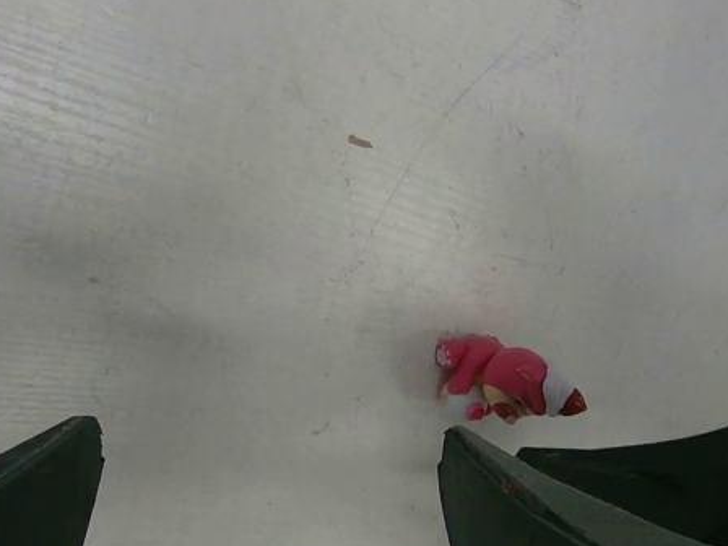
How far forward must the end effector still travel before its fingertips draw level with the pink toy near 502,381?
That'd be 3.9in.
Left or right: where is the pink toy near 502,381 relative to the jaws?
Going by the photo, right.
